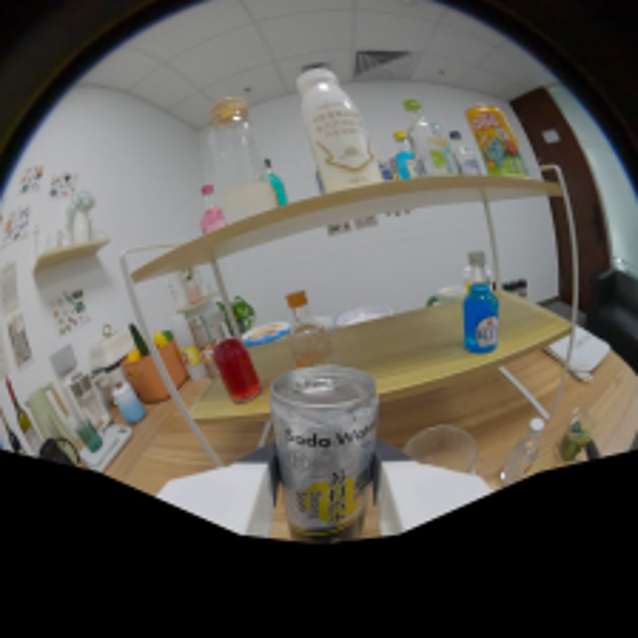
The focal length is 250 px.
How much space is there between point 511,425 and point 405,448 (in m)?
0.246

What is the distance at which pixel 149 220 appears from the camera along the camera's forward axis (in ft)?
3.611

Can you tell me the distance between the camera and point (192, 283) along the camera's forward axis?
1.291 metres

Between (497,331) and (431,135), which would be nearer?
(431,135)

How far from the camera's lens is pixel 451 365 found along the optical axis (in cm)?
21.2

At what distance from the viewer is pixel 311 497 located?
9.3 centimetres

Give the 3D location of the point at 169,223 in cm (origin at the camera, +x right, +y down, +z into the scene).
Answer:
(-96.2, -62.6, 129.9)

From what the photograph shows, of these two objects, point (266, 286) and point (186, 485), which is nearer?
point (186, 485)

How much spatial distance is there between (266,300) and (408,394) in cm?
199.8

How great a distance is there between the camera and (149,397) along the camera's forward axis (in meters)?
0.614

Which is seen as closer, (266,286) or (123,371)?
(123,371)

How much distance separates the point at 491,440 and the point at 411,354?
0.642 feet

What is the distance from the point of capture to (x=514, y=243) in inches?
69.48

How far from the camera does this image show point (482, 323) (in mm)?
200

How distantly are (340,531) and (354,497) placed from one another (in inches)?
1.11

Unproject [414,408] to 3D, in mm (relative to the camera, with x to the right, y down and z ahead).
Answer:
(163, 151, 387)

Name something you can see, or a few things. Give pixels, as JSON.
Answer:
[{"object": "clear glass", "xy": [442, 448]}]

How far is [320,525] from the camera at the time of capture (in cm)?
9.4
